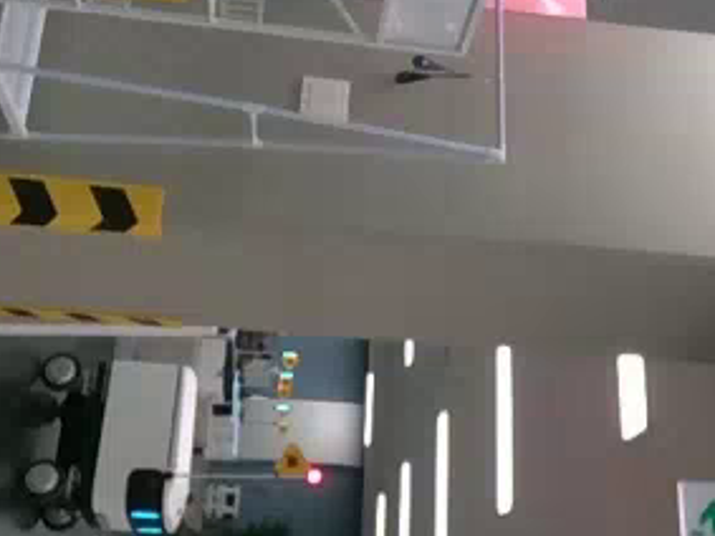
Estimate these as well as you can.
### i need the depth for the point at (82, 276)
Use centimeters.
The depth is 270.5 centimeters.

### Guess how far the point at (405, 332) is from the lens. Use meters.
It's roughly 3.038 meters from the lens.

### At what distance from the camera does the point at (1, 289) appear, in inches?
110.9 inches or so.

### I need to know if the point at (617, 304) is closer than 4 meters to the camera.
Yes.

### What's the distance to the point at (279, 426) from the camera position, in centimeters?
It's about 868.7 centimeters away.

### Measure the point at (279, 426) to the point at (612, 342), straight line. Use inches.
roughly 234.4 inches

